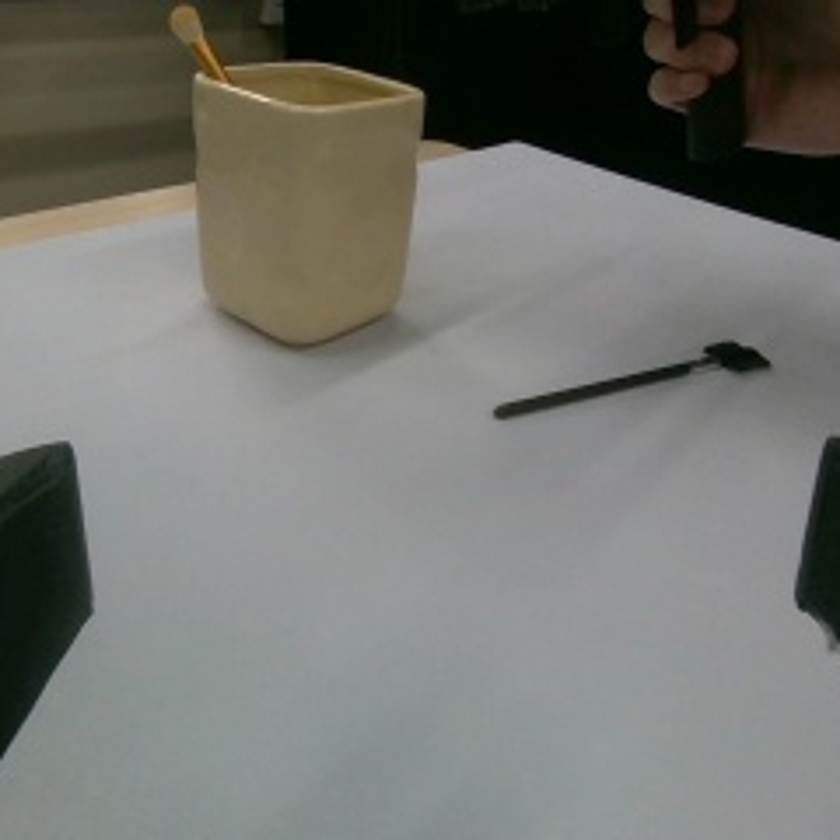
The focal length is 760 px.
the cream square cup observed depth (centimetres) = 29.8
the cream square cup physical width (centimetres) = 9.8
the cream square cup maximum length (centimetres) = 14.1
